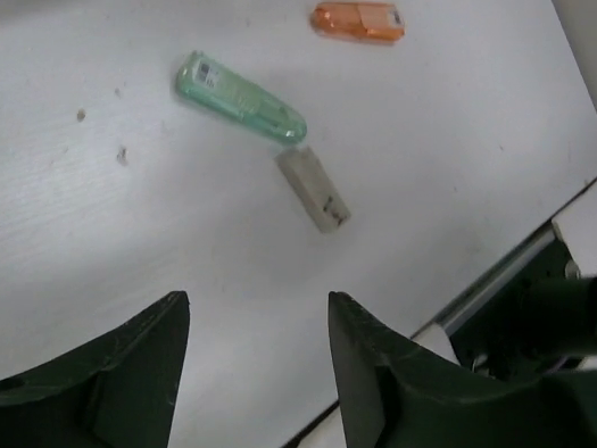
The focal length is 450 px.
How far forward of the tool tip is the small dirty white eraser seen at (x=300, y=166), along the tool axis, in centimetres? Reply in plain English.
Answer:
The remaining forward travel before the fingers are even with the small dirty white eraser seen at (x=300, y=166) is 13.4 cm.
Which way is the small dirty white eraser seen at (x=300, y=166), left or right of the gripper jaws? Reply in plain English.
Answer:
For alignment with the small dirty white eraser seen at (x=300, y=166), the direction of travel is right.
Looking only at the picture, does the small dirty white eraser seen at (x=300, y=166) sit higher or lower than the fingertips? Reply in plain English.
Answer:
The small dirty white eraser seen at (x=300, y=166) is higher in the picture.
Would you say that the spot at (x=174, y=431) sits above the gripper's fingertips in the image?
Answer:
No.
